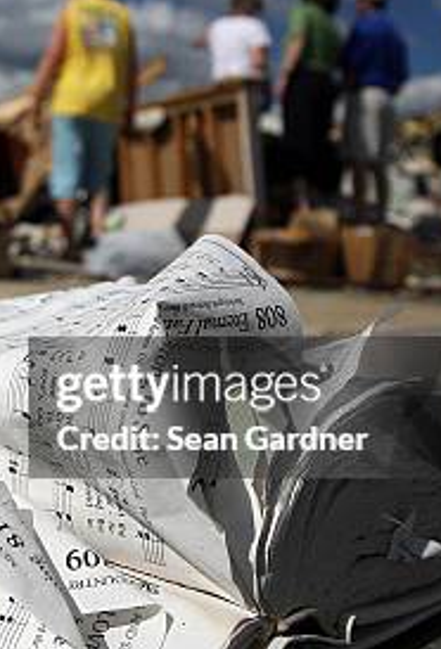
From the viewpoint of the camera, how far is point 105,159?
19.0 feet

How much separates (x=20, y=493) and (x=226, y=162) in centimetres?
544

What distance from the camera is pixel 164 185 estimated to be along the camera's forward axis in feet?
22.5

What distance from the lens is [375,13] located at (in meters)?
6.27

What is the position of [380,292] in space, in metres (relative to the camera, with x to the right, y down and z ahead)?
(0.92, -0.20, 5.94)

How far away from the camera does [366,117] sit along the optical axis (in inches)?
249

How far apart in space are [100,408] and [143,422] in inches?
2.3

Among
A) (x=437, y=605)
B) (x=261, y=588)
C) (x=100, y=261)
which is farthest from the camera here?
(x=100, y=261)

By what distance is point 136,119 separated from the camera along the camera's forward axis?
699 cm

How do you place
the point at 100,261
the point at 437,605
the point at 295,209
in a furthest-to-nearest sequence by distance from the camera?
1. the point at 295,209
2. the point at 100,261
3. the point at 437,605

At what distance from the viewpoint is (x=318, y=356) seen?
1205 millimetres

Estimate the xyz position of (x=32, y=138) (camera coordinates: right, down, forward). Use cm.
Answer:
(-139, -137, 722)

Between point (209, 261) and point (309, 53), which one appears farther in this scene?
point (309, 53)

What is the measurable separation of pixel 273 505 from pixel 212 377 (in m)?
0.14

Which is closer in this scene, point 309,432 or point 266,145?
point 309,432

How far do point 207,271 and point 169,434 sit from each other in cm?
23

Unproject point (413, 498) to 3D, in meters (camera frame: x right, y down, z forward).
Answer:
(0.22, 0.20, 1.24)

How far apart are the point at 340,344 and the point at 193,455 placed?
29 cm

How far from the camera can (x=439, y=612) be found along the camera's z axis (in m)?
1.28

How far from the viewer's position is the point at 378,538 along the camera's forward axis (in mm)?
1177

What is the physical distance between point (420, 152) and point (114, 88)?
10183 mm

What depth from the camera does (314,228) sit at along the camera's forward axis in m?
6.06
